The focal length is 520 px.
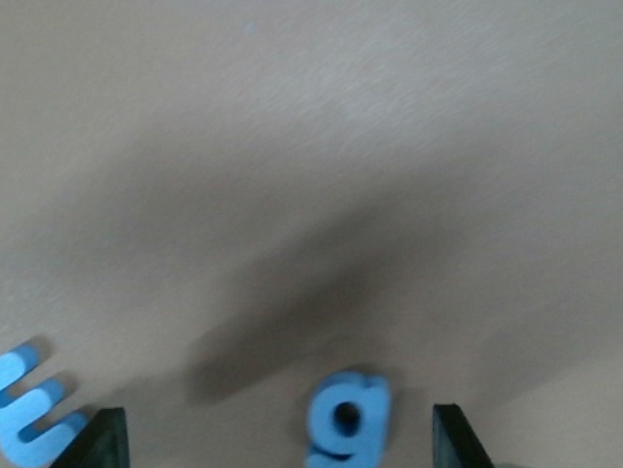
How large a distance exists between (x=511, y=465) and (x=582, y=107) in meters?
0.115

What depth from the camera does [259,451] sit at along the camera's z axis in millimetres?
171

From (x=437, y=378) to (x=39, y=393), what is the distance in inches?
4.98

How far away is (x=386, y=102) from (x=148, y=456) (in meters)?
0.137

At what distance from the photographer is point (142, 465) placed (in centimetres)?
17.3

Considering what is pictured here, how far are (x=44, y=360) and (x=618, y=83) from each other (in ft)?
0.647

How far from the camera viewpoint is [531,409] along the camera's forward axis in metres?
0.165

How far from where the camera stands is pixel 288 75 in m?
0.153

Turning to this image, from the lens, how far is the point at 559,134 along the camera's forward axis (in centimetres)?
15.3

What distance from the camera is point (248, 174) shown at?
158 mm

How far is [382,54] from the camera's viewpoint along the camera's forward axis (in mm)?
151

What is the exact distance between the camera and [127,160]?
158 millimetres

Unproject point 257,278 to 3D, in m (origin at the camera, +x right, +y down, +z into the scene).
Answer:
(-0.017, 0.014, 0.163)

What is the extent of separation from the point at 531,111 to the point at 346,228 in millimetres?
65

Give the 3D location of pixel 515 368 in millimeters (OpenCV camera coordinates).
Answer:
(64, 42, 164)

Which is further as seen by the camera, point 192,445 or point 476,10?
point 192,445

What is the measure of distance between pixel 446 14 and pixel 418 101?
0.026m

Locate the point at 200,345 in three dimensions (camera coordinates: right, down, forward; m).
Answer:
(-0.035, 0.035, 0.166)

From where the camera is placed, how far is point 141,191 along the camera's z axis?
0.523 feet
